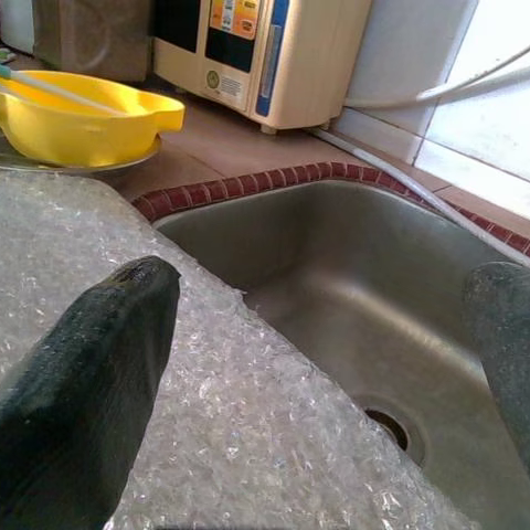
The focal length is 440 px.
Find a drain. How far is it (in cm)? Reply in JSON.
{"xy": [395, 425], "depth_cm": 40.9}
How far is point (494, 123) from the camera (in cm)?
48.5
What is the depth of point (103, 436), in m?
0.063
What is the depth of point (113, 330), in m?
0.068
